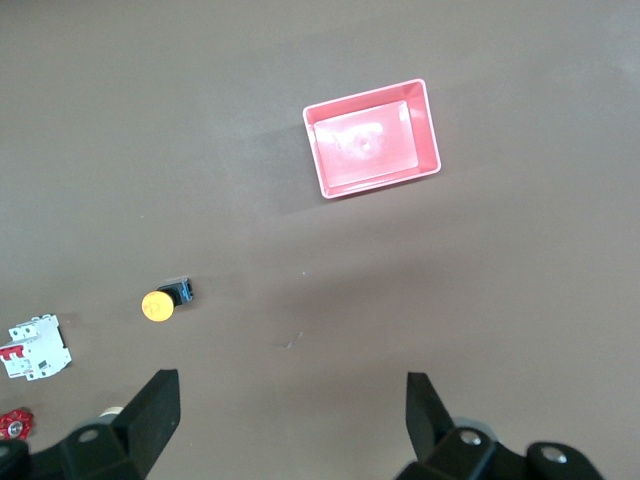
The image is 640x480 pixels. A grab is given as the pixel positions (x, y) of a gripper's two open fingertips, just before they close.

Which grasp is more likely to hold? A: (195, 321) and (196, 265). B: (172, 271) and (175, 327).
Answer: B

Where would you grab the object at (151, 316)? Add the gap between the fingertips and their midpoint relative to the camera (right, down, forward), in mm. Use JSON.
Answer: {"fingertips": [[151, 282], [181, 316]], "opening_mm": 59, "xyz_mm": [-204, 76, 505]}

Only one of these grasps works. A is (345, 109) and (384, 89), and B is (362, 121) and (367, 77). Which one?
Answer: B

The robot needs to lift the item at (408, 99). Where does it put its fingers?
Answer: [[358, 89], [363, 112]]

